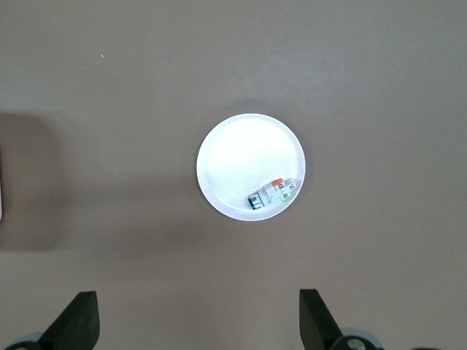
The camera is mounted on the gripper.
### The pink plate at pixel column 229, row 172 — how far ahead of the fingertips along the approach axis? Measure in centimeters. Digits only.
42.0

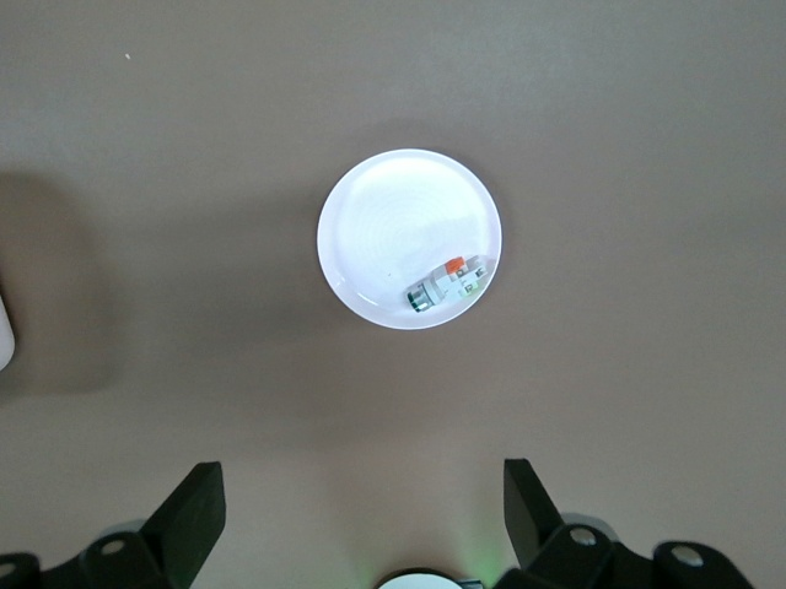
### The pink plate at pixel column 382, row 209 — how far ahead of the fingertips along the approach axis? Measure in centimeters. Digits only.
31.0

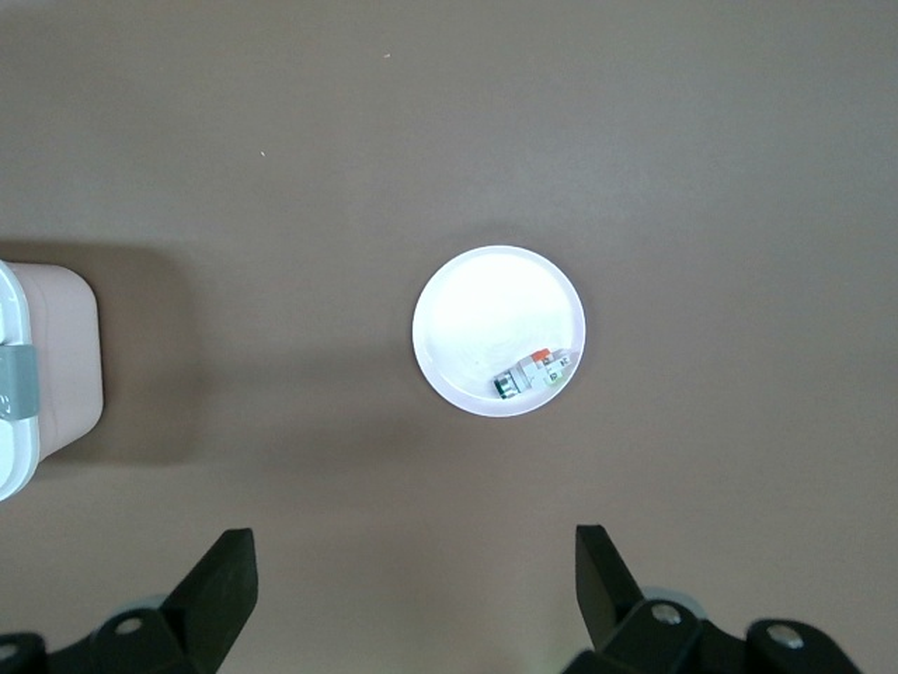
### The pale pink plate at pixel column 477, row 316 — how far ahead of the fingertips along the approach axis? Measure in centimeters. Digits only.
41.8

